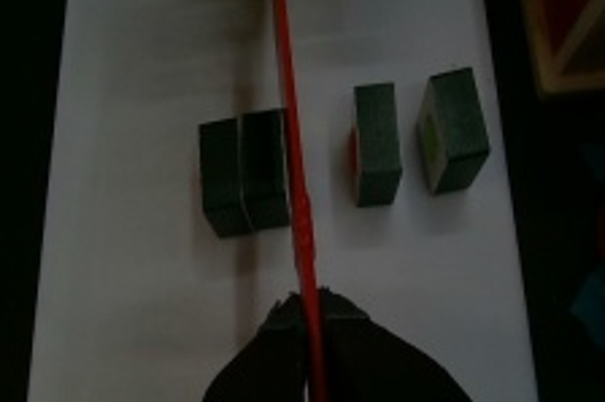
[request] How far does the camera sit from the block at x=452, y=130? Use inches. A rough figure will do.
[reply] 8 inches
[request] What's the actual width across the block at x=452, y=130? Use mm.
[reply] 35 millimetres
